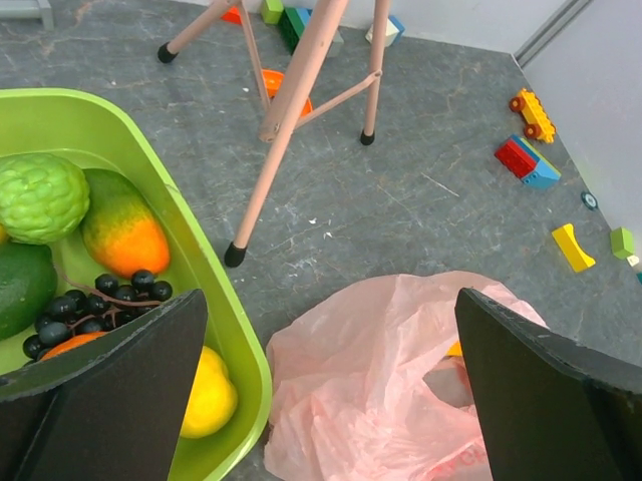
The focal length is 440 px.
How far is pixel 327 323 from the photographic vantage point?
0.407 metres

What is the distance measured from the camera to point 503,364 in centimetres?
10.5

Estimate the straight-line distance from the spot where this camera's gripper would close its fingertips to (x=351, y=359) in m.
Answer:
0.218

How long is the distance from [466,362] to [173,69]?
53.1 cm

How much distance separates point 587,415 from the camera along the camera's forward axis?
70 millimetres

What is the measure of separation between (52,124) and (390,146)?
421mm

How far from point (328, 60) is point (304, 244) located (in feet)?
1.061

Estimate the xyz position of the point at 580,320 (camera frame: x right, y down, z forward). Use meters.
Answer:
(0.394, 0.121, 0.641)

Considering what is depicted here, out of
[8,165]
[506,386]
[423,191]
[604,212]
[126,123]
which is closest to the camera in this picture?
[506,386]

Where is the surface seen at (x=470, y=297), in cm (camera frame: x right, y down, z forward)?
(4.6, 1.7, 13.1)

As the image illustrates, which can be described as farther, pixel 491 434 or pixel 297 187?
pixel 297 187

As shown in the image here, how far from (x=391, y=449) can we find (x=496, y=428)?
8.96 inches

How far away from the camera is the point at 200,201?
0.480m

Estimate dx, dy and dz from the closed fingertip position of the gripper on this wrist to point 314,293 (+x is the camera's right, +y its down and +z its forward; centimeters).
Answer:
(-1.0, 4.0, 33.7)

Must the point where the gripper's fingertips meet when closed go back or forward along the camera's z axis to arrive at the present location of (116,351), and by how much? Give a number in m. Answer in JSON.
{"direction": "back", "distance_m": 0.058}

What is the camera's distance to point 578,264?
2.228 ft

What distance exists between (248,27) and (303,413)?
0.381 metres

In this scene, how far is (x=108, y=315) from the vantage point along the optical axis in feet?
1.189

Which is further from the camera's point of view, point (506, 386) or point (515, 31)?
point (515, 31)

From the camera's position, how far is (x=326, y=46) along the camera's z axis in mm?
341

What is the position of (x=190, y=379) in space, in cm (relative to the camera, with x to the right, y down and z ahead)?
(-3.9, 4.2, 13.2)

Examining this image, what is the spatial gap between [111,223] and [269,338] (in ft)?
0.601

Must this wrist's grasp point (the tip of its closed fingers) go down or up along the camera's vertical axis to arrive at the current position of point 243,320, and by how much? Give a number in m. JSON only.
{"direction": "down", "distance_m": 0.047}

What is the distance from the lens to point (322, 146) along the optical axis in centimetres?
58.6

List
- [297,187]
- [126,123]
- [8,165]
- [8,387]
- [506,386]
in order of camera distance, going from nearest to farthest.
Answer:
1. [8,387]
2. [506,386]
3. [8,165]
4. [126,123]
5. [297,187]

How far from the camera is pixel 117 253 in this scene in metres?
0.373

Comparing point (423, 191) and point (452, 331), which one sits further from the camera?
point (423, 191)
